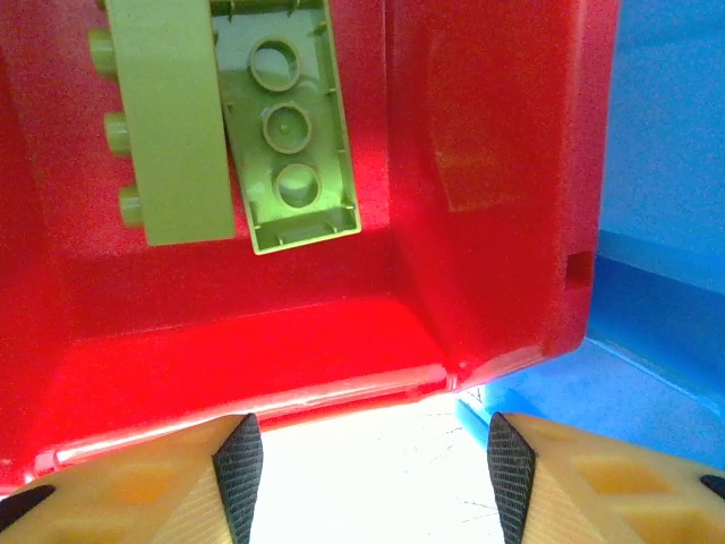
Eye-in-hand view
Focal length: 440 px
**Question:** So how far away from us is the blue bin at (x=668, y=340) in this picture?
a) 4 cm
b) 9 cm
**Answer:** b

**Question:** Depth reading at the spot at pixel (x=26, y=254)?
a) 10 cm
b) 5 cm
**Answer:** a

**Question:** So how far away from us is the spot at pixel (x=649, y=458) in this picture?
a) 5 cm
b) 14 cm
c) 10 cm
d) 7 cm
**Answer:** d

**Question:** Less than 9 cm between the lens and the spot at pixel (x=316, y=186)?
a) No
b) Yes
**Answer:** a

